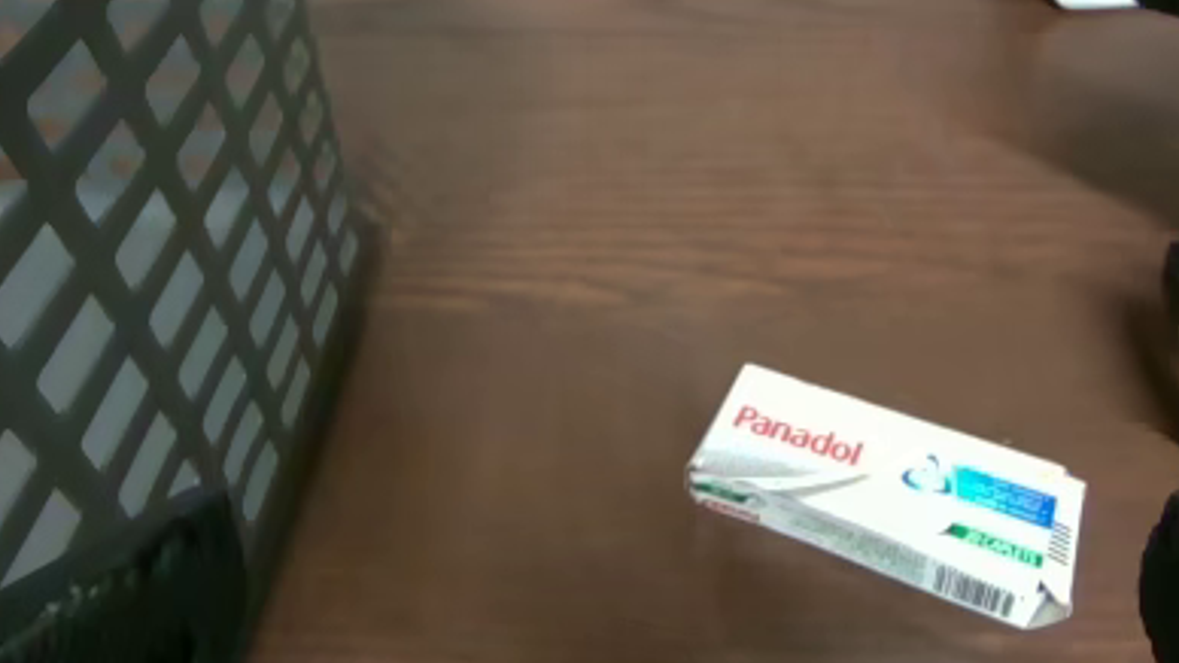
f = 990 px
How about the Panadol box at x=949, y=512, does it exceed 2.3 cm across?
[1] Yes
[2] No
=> [1] Yes
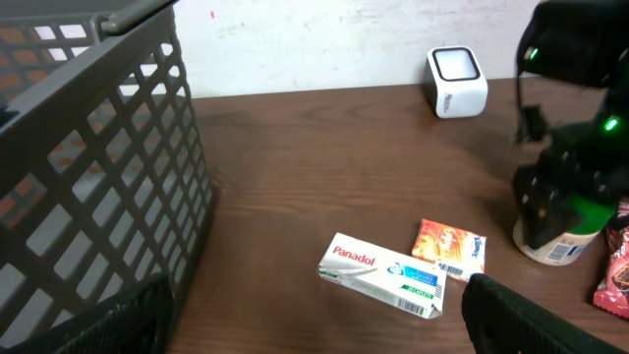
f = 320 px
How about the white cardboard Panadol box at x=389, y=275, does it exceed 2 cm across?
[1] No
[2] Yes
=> [2] Yes
